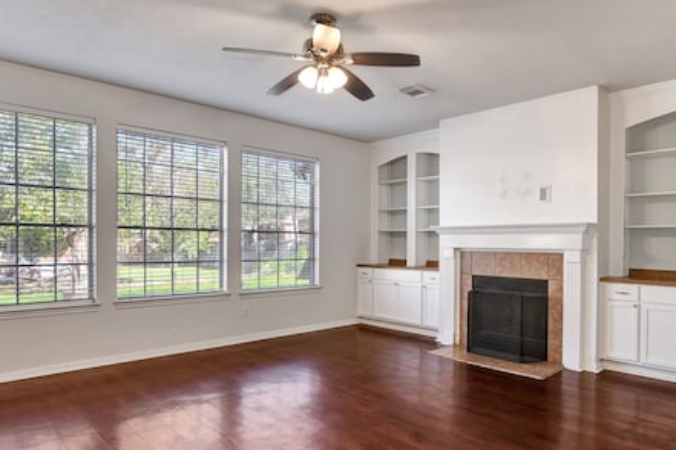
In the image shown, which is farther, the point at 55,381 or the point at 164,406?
the point at 55,381

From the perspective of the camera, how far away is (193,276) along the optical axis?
5639mm

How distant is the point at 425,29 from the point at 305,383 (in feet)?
10.2

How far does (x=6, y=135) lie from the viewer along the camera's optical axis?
14.8 ft

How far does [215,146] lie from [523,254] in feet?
12.6

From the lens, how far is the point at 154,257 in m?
5.34

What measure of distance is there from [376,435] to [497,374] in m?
1.86

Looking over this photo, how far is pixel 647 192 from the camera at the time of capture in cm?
463

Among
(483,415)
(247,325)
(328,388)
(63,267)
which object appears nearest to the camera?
(483,415)

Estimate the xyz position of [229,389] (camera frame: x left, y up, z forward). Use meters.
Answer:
(0.92, -1.42, 4.10)

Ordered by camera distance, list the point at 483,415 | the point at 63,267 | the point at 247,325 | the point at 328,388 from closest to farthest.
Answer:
1. the point at 483,415
2. the point at 328,388
3. the point at 63,267
4. the point at 247,325

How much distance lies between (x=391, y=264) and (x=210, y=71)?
399 centimetres

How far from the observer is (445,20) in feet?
10.6

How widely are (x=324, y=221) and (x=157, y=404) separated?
11.9ft

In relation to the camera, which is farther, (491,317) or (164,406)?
(491,317)

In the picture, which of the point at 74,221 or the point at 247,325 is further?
the point at 247,325

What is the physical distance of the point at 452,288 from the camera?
5.61 metres

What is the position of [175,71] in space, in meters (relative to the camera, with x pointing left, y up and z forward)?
(1.48, 1.42, 4.51)

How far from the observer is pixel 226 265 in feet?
19.2

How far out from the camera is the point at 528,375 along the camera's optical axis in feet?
14.0

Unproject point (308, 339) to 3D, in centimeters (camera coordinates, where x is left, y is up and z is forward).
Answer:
(36, -148, 609)

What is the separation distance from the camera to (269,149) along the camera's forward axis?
20.5 ft

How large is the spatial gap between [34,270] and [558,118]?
210 inches
